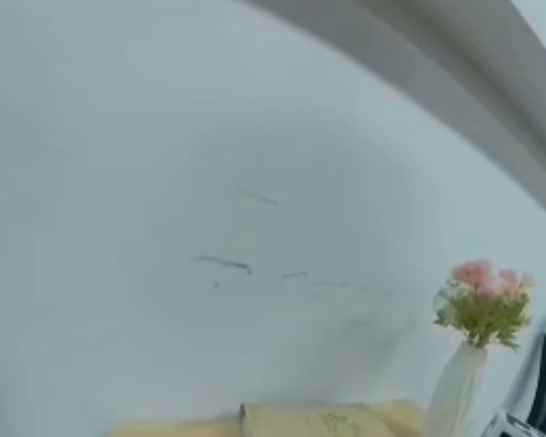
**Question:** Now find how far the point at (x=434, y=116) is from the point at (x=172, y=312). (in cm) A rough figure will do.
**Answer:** 55cm

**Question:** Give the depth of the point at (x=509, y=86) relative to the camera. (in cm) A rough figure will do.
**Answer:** 57cm

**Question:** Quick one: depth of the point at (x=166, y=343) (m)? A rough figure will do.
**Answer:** 0.41m

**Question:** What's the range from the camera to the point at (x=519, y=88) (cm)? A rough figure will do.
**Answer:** 55cm

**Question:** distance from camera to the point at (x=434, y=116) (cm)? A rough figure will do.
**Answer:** 54cm

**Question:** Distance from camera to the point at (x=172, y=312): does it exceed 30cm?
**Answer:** yes

